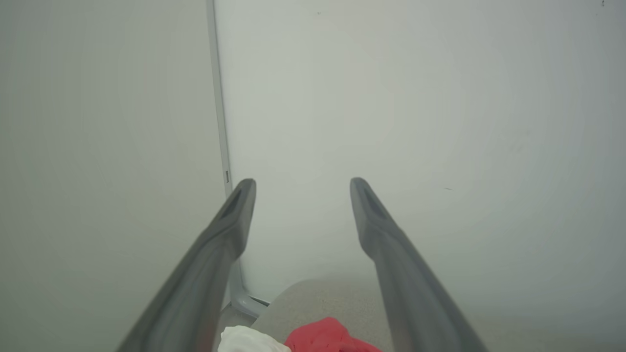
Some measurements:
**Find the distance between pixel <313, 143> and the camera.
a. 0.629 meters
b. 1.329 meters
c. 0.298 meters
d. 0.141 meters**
a. 0.629 meters

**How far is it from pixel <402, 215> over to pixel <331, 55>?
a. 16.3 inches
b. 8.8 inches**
a. 16.3 inches

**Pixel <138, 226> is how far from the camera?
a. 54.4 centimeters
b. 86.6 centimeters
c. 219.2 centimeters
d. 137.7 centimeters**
a. 54.4 centimeters

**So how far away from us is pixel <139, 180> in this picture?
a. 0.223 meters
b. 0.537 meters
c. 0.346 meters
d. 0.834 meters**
b. 0.537 meters

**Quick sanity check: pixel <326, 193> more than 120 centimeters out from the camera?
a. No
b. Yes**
a. No

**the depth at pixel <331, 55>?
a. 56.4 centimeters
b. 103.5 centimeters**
a. 56.4 centimeters

